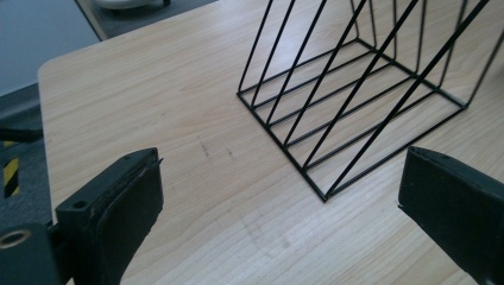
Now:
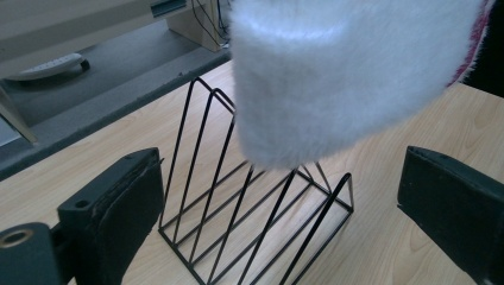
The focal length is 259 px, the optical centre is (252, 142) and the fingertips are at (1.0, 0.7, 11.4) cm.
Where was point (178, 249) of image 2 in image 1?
[256, 112]
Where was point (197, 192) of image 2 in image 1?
[278, 69]
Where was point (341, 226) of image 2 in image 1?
[446, 121]
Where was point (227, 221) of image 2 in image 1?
[305, 99]
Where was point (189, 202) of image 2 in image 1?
[269, 76]
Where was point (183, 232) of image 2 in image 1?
[261, 99]
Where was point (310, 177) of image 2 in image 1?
[415, 71]
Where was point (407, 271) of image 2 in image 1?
out of view
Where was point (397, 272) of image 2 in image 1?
out of view
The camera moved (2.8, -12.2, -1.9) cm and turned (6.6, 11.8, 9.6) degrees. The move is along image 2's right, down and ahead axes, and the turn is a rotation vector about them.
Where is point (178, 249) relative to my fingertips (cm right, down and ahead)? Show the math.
In image 1: (256, 112)
Lens distortion: small
Without the rotation = (256, 112) rotated by (-6.6, -11.8, -9.6) degrees = (200, 146)
Parallax in y = 146 - 249 = -103 px
Pixels from centre = 146 - 142 = 4 px
Depth = (focal length * move down - pixels from centre * move ahead) / parallax = (259 * (-12.2) - 4 * (-1.9)) / (-103) = (-3159.8 - (-7.6)) / (-103) = -3152.2 / (-103) = 30.6 cm
Right of the camera ~ -8.7 cm
Down from the camera ~ 12.8 cm
Offset = (right, down, depth) - fingertips = (-8.7, 12.8, 30.6) - (1.0, 0.7, 11.4) = (-9.7, 12.1, 19.2) cm
Between the fingers? no
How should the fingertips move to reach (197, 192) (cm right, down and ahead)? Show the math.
In image 1: (278, 69)
Lens distortion: small
Without the rotation = (278, 69) rotated by (-6.6, -11.8, -9.6) degrees = (215, 101)
Parallax in y = 101 - 192 = -91 px
Pixels from centre = 101 - 142 = -41 px
Depth = (focal length * move down - pixels from centre * move ahead) / parallax = (259 * (-12.2) - (-41) * (-1.9)) / (-91) = (-3159.8 - 77.9) / (-91) = -3237.7 / (-91) = 35.6 cm
Right of the camera = (x - centre x) * depth / focal length = (197 - 252) * 35.6 / 259 = -7.6 cm
Down from the camera = (y - centre y) * depth / focal length = (192 - 142) * 35.6 / 259 = 6.9 cm
Offset = (right, down, depth) - fingertips = (-7.6, 6.9, 35.6) - (1.0, 0.7, 11.4) = (-8.6, 6.2, 24.2) cm
Between the fingers? no
